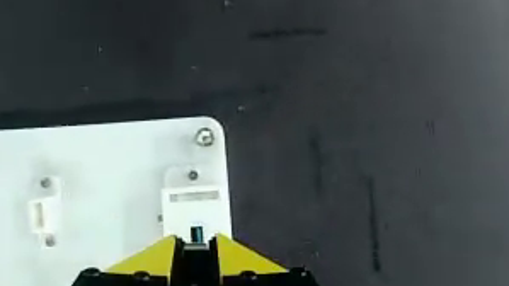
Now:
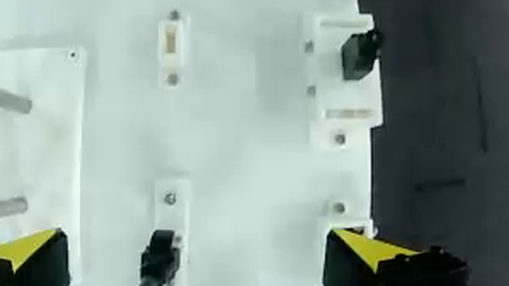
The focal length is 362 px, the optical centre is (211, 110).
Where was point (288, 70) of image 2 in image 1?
[153, 229]
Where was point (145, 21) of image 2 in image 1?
[24, 182]
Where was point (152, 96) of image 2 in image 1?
[37, 253]
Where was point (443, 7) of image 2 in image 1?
[336, 127]
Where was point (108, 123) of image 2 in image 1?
[9, 273]
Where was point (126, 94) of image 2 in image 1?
[19, 250]
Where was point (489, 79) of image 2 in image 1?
[389, 197]
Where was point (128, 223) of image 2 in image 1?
out of view
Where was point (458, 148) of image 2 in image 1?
[345, 275]
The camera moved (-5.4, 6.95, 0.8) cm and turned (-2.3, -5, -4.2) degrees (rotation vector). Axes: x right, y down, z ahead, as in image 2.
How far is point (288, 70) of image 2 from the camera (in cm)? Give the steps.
Same point in image 1: (153, 229)
Lens distortion: too large to triangulate
Depth by eye ≈ 16.8 cm
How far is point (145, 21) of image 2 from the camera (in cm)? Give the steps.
Same point in image 1: (24, 182)
Lens distortion: too large to triangulate
Depth by eye ≈ 17.5 cm
